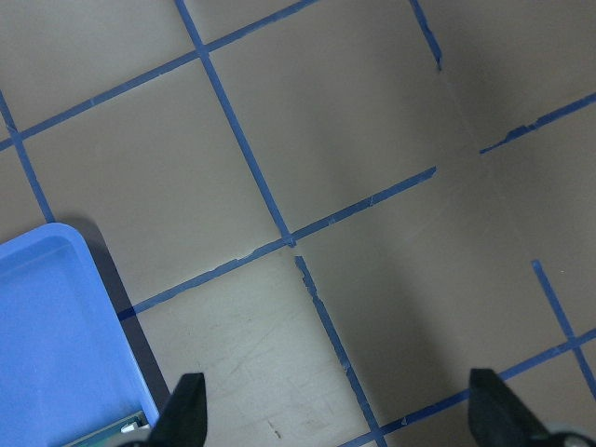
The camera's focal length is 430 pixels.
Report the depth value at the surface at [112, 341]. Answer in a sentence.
Relative to the camera, the surface at [112, 341] sits at a depth of 0.489 m.

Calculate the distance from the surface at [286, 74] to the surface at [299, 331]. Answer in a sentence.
A string stretched from the surface at [286, 74] to the surface at [299, 331] would measure 0.291 m.

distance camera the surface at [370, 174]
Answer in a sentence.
The estimated depth of the surface at [370, 174] from the camera is 0.488 m.

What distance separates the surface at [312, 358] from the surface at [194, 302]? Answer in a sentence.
The direct distance between the surface at [312, 358] and the surface at [194, 302] works out to 0.148 m.

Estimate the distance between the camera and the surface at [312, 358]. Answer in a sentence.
Along the camera's viewing axis, the surface at [312, 358] is 0.485 m out.

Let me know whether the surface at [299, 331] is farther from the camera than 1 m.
No

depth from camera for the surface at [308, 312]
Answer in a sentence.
The camera is separated from the surface at [308, 312] by 0.486 m.

